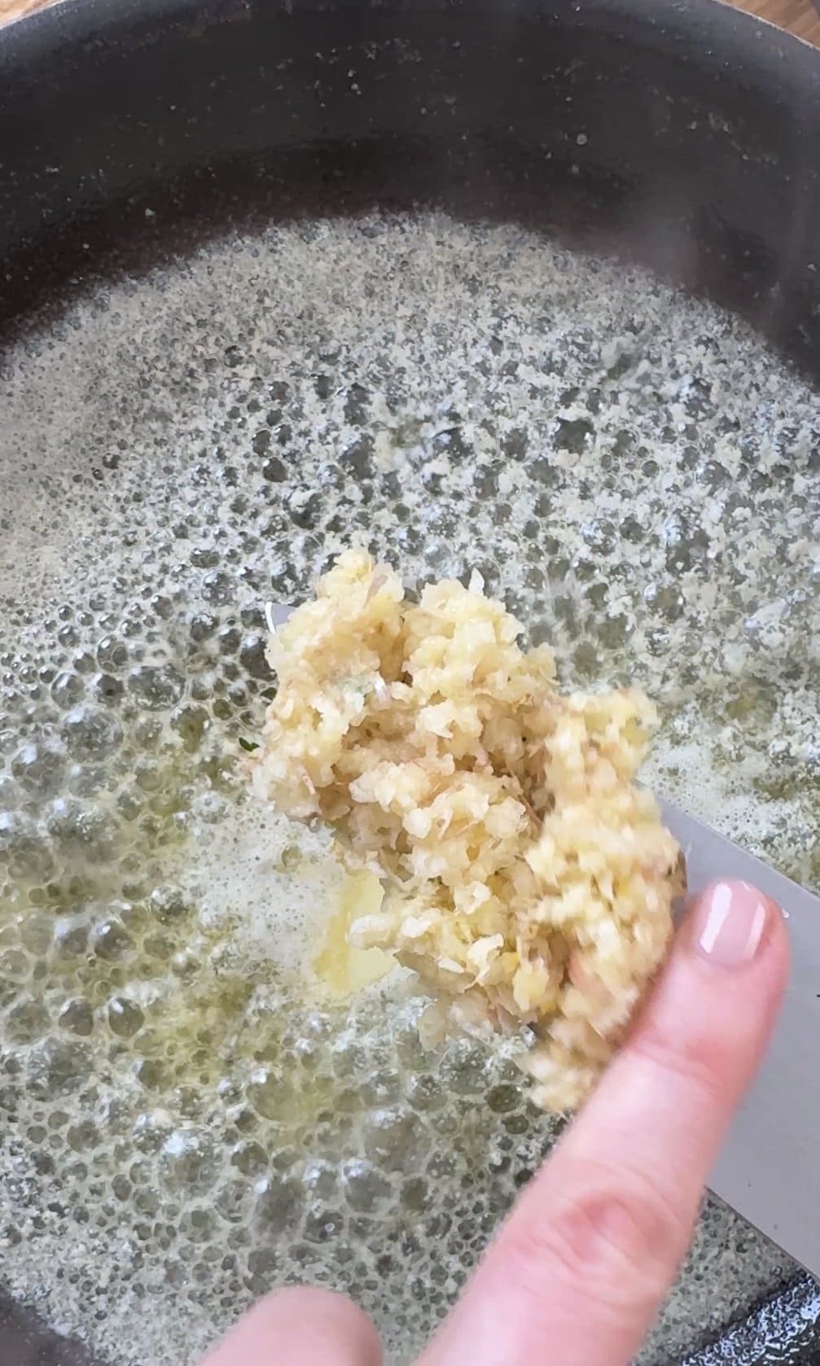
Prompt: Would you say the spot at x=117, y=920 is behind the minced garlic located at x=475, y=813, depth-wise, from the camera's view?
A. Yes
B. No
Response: A

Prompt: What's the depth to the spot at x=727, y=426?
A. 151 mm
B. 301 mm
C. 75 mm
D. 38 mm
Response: B

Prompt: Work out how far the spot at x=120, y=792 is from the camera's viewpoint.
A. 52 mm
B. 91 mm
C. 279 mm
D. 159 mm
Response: C

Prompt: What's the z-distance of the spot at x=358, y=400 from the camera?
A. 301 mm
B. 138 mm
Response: A

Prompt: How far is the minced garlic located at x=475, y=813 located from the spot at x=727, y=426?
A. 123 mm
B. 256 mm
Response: A

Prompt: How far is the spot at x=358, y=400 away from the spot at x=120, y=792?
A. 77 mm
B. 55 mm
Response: A

